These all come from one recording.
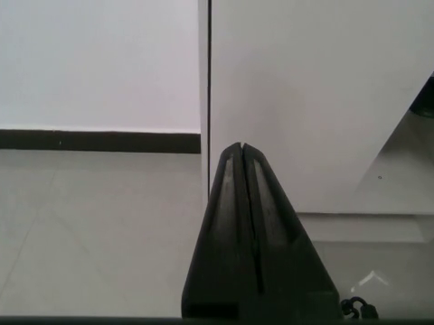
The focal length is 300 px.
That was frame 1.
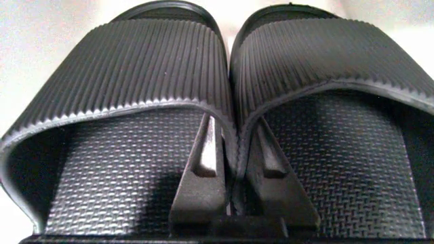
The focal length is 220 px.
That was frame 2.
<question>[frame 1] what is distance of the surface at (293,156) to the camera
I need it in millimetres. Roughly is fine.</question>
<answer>356 mm</answer>
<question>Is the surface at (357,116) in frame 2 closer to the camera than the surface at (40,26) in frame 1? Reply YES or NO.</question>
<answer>YES</answer>
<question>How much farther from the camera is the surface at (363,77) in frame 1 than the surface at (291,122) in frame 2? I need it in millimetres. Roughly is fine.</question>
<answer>140 mm</answer>
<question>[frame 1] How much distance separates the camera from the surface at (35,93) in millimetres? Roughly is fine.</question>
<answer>553 mm</answer>
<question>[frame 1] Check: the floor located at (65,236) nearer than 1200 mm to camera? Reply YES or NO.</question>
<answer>YES</answer>
